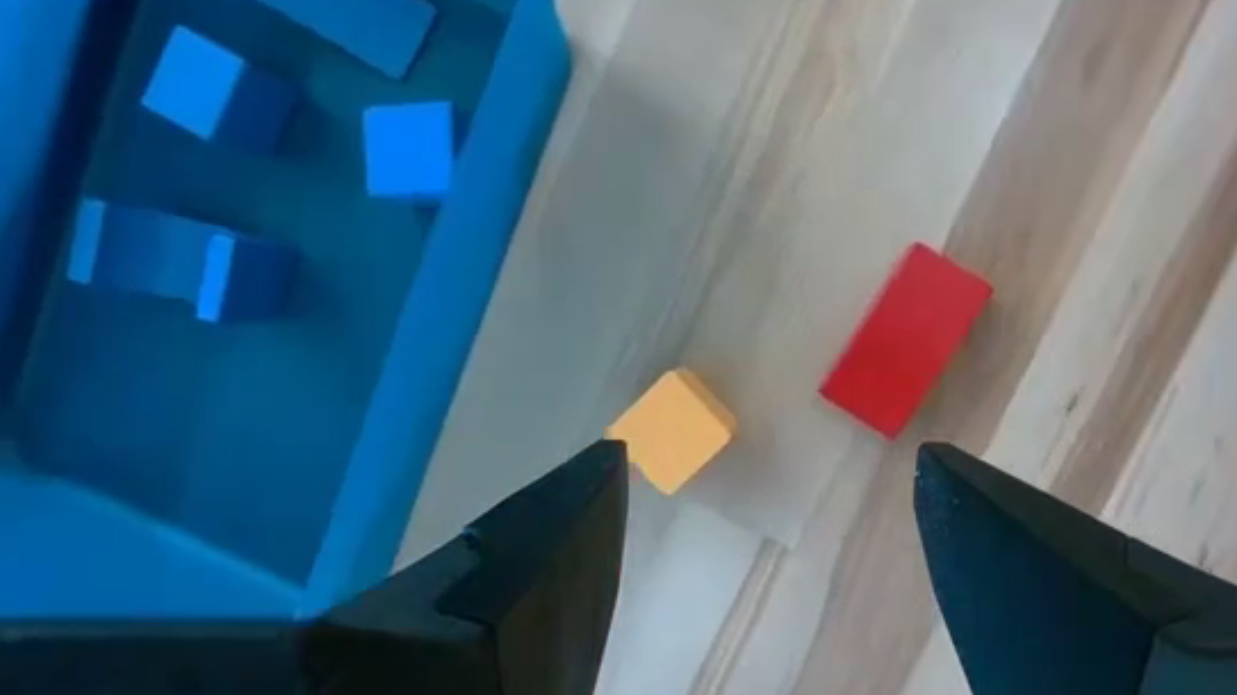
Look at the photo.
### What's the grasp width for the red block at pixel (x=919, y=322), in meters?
0.029 m

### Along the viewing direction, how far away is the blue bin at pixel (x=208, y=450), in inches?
11.2 in

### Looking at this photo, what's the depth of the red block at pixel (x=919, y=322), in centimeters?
24.0 cm

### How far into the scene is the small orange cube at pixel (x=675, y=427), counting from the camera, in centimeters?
23.4 cm

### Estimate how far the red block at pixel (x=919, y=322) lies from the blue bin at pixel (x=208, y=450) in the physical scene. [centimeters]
27.1 cm

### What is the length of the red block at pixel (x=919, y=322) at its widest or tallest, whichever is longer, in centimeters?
5.9 cm

